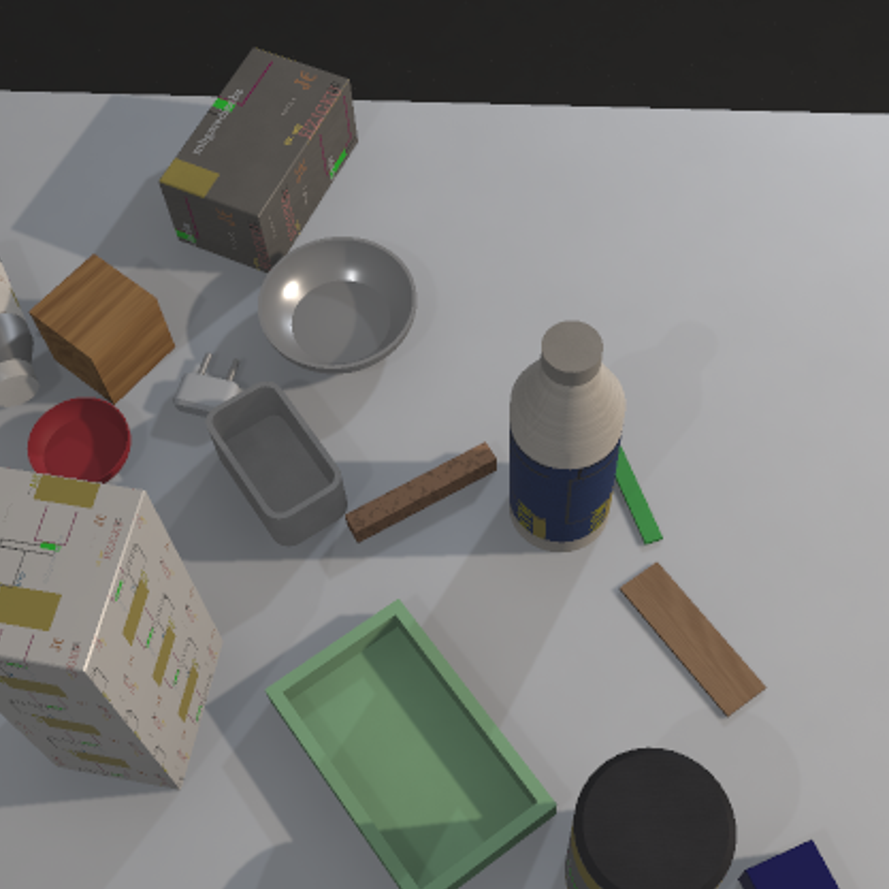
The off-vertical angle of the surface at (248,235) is 0 deg.
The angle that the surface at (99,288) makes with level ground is 0 deg.
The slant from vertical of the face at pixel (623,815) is 90 deg.
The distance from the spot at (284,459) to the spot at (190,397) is 7 centimeters.
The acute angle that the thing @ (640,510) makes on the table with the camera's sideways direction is 71 deg.
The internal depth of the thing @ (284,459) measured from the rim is 3 centimeters.
